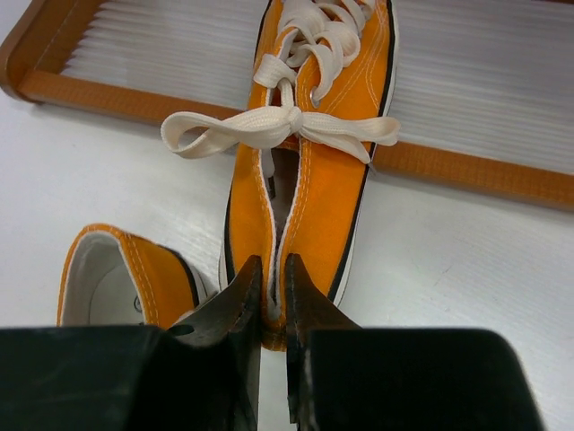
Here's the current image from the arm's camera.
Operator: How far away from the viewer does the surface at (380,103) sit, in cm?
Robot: 18 cm
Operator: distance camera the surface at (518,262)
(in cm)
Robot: 21 cm
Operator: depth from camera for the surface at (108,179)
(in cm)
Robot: 25 cm
